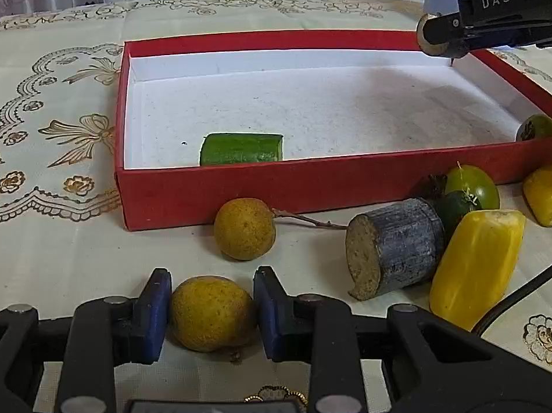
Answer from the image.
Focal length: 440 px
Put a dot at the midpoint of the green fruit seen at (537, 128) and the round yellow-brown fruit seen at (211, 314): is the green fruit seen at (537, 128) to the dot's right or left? Right.
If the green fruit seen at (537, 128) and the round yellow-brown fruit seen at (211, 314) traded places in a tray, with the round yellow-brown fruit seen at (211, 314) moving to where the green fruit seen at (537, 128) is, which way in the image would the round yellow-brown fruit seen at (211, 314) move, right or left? Right.
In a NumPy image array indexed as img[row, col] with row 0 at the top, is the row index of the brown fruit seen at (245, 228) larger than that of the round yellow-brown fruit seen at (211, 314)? No.
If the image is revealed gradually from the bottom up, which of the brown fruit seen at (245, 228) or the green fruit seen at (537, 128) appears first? The brown fruit.
